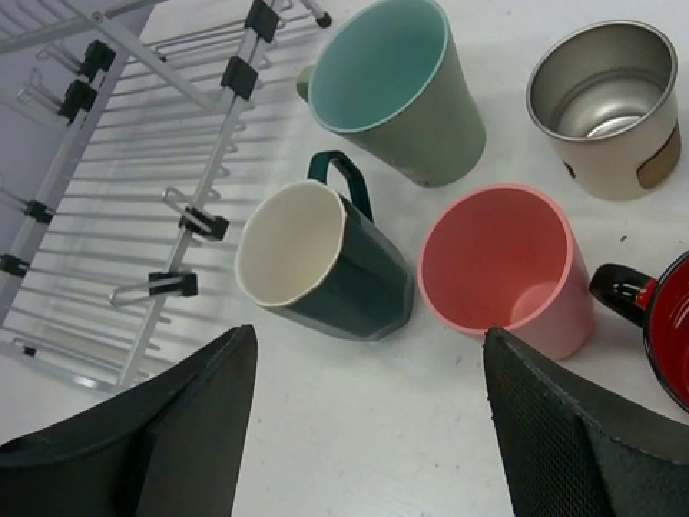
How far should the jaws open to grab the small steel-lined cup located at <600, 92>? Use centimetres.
Approx. 7.5 centimetres
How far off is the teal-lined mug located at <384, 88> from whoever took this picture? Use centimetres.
Approx. 42.6 centimetres
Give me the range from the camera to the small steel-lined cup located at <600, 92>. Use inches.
Approx. 14.0 inches
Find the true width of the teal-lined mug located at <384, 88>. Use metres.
Approx. 0.084 metres
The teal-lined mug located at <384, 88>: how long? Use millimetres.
Approx. 134 millimetres
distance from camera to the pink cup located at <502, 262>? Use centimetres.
Approx. 33.4 centimetres
